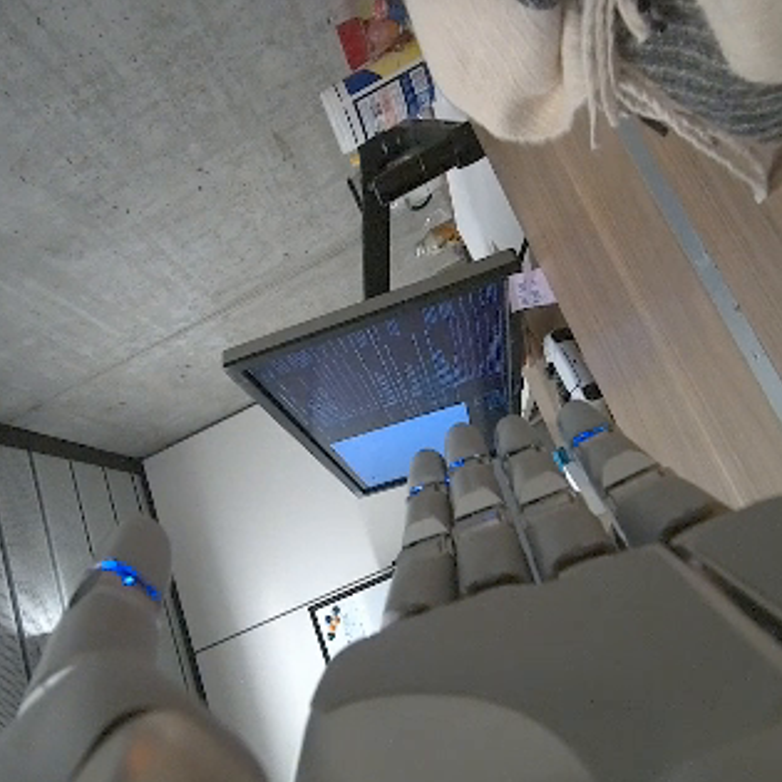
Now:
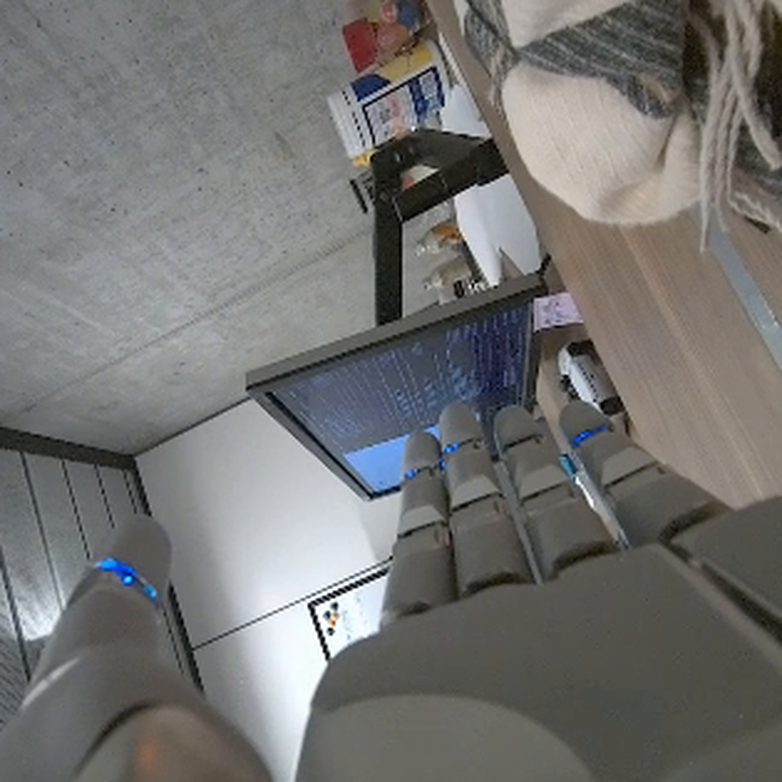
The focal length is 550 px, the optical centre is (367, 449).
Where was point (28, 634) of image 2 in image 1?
[29, 636]
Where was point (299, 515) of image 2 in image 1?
[301, 520]
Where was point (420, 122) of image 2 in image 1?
[411, 116]
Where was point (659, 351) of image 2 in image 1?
[617, 311]
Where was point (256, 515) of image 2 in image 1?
[261, 518]
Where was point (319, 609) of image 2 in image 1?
[319, 613]
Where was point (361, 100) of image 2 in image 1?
[352, 95]
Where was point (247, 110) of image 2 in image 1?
[244, 109]
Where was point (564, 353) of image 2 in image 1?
[549, 341]
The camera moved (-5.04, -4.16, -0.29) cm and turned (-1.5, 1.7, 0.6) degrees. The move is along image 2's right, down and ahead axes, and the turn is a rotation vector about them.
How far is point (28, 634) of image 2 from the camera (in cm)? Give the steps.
Match in image 1: (29, 636)
Lens distortion: small, but non-square pixels can throw off triangulation
Depth by eye ~ 168.1 cm
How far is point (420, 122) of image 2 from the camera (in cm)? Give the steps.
Match in image 1: (411, 116)
Lens distortion: small, but non-square pixels can throw off triangulation
Depth by eye ~ 102.5 cm
